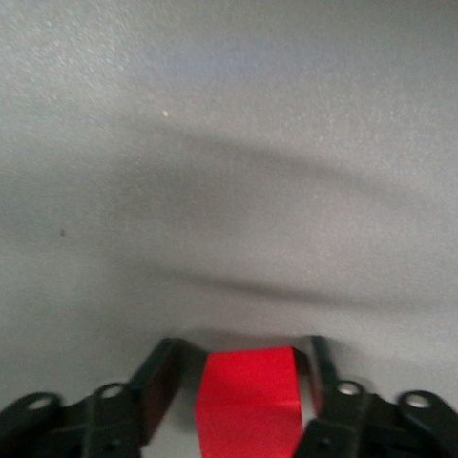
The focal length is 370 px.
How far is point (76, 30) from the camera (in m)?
0.130
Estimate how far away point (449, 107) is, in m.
0.137
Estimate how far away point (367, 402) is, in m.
0.107
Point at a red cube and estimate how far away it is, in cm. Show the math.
Location: (249, 403)
Opposite edges: (196, 409), (300, 401)
Apparent size = sqrt((300 - 196)^2 + (409 - 401)^2) = 104 px
Physical size: about 3.5 cm
Distance = focal length * physical size / apparent size = 370 * 3.5 / 104 = 12.5 cm
